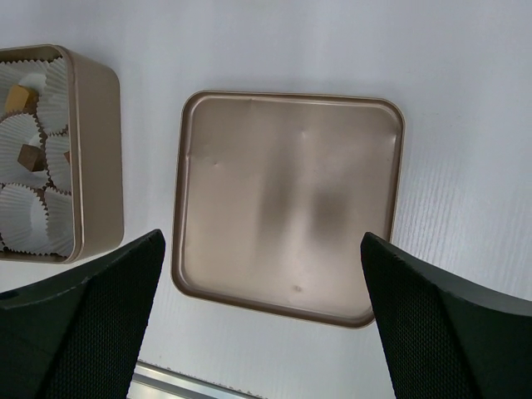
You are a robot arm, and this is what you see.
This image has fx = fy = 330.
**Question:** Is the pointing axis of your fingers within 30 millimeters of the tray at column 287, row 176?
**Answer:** no

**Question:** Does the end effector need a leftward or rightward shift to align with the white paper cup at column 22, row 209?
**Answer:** left

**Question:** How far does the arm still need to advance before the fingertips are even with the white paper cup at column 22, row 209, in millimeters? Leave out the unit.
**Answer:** 122

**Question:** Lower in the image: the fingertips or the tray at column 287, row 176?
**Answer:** the fingertips

